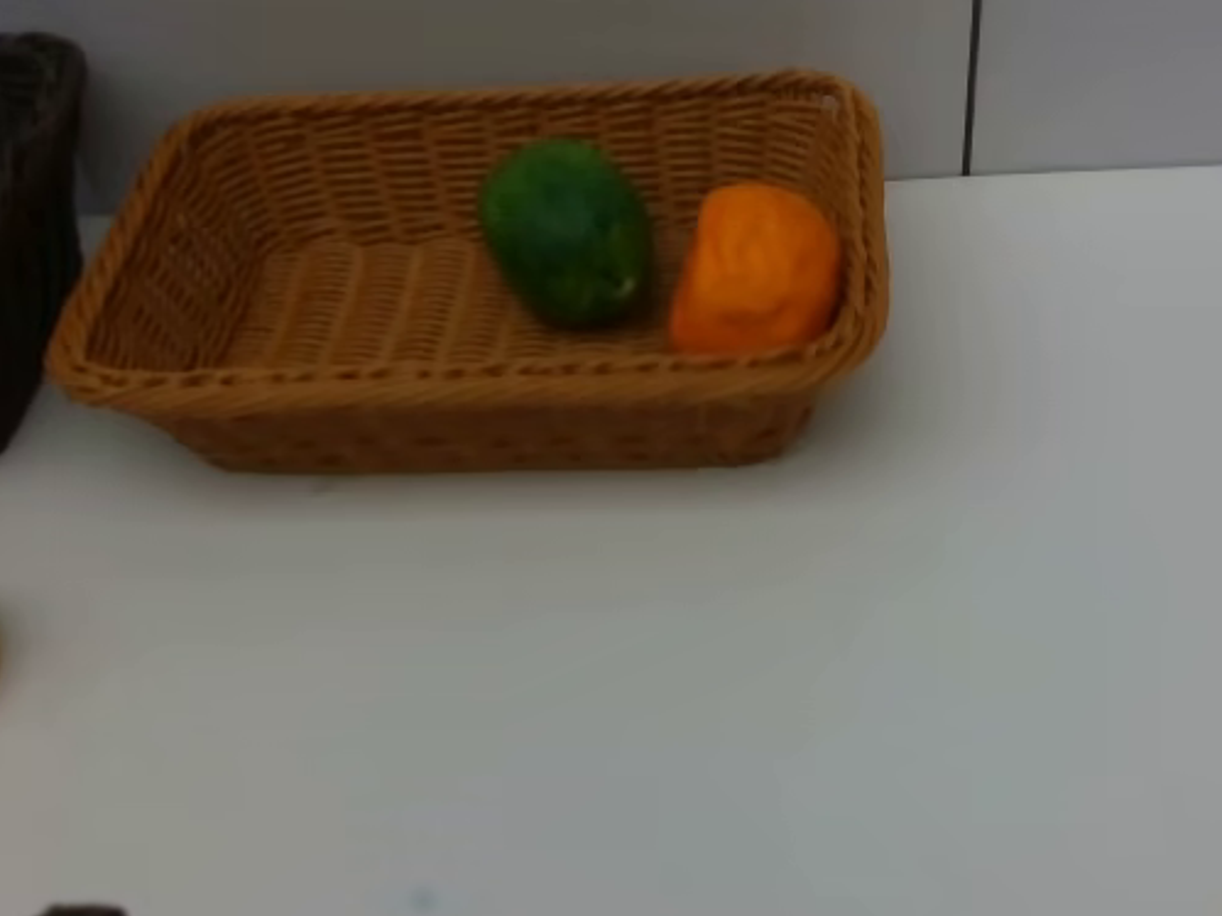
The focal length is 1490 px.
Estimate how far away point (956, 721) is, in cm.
48.7
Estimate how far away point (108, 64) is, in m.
0.672
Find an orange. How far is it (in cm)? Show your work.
Location: (760, 280)
Endpoints: (684, 269), (838, 269)
Span in the image = 838 − 684 = 154 px
Physical span ≈ 5.9 cm
Depth = focal length × physical span ÷ span in the image = 1490 × 5.9 ÷ 154 = 57.1 cm
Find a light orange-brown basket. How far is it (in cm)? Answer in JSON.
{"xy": [292, 300], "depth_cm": 66.6}
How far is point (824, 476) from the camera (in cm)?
57.0
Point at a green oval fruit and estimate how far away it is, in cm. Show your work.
Location: (569, 236)
Endpoints: (524, 147), (617, 319)
Span in the image = √((617 − 524)² + (319 − 147)²) = 196 px
Physical span ≈ 7.9 cm
Depth = focal length × physical span ÷ span in the image = 1490 × 7.9 ÷ 196 = 60.1 cm
